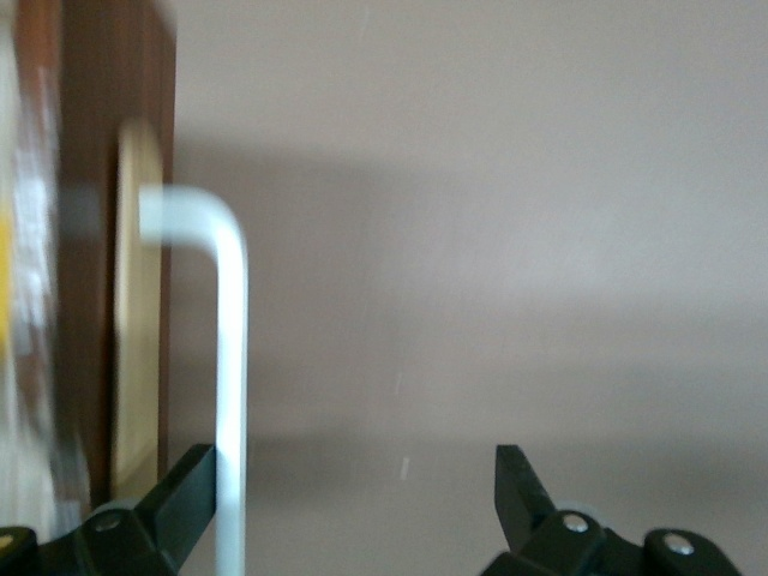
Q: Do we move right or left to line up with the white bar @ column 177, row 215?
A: left
